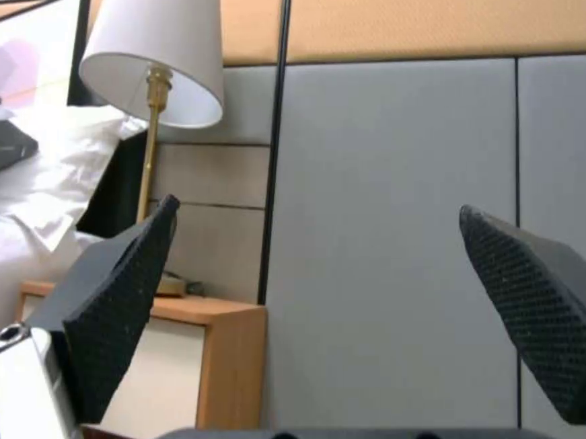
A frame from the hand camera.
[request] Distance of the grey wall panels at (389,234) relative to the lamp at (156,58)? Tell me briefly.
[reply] Looks like 54.5 centimeters.
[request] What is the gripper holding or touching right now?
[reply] Nothing, as far as can be seen.
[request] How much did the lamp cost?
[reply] Can't tell from the photo.
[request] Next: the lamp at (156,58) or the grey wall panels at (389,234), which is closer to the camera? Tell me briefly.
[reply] Closer: the lamp
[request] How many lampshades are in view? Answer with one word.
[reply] One
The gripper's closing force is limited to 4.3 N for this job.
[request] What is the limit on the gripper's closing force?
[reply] The closing force is limited to 4.3 N.
